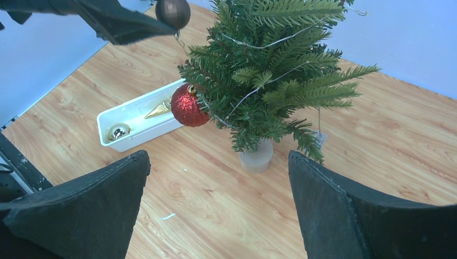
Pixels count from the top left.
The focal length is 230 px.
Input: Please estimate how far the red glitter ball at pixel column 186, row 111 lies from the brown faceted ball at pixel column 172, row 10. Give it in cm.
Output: 13.8 cm
